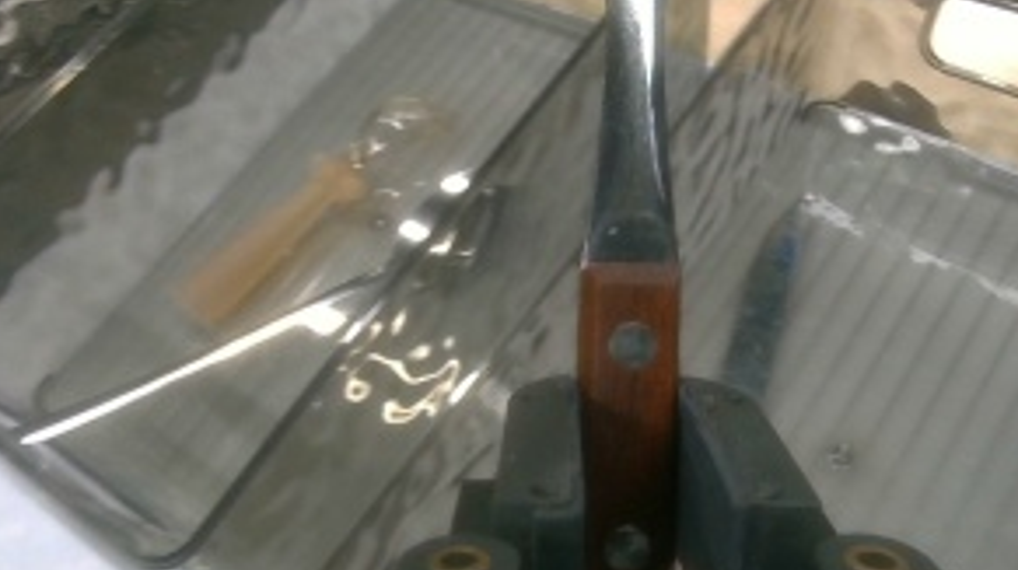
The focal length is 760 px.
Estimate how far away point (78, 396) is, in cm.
28.0
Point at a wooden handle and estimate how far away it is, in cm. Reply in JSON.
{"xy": [222, 285], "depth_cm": 27.3}
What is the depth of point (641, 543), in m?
0.091
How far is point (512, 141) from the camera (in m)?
0.204
